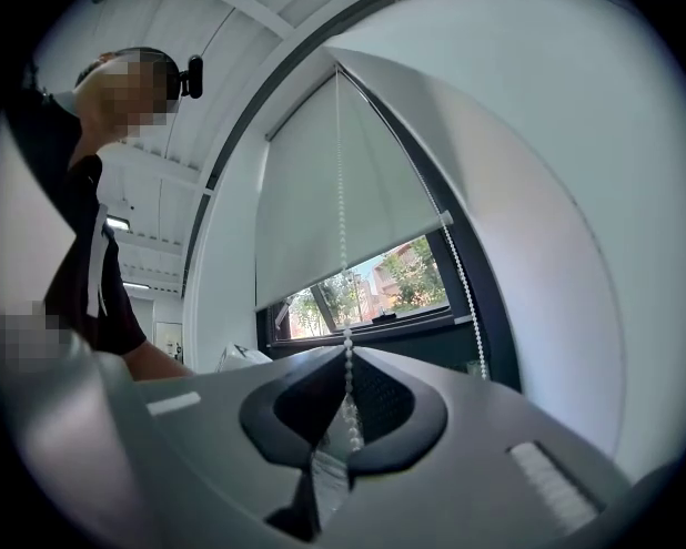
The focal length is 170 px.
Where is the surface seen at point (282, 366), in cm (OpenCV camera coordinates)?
(-3.0, 4.6, 7.6)

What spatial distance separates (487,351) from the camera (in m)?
0.208

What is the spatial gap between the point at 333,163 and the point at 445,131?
362mm

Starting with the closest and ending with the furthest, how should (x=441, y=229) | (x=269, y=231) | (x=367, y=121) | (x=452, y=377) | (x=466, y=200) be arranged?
(x=452, y=377) < (x=466, y=200) < (x=441, y=229) < (x=367, y=121) < (x=269, y=231)

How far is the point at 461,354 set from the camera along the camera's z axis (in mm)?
241

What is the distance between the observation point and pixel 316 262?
0.485 m

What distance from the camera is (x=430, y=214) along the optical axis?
0.970 ft

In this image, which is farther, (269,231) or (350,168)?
(269,231)

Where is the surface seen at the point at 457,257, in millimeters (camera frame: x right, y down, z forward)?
(200, -28, 255)

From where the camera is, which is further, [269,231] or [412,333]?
[269,231]

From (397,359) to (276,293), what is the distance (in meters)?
0.585

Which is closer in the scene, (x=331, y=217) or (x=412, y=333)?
(x=412, y=333)

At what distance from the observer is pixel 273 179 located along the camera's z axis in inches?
30.51

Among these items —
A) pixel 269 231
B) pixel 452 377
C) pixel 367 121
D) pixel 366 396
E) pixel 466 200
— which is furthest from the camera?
pixel 269 231

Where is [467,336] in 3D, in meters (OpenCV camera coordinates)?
(0.215, 0.110, 0.239)

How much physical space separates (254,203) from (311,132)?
1.505 ft

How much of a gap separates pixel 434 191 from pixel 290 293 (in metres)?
0.495

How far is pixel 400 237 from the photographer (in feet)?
1.095

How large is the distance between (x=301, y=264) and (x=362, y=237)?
0.230 m

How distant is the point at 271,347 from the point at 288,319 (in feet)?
0.533

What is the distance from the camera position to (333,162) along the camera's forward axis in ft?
1.655

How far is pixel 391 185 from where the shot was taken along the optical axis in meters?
0.359

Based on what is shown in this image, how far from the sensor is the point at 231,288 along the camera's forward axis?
23.67 inches
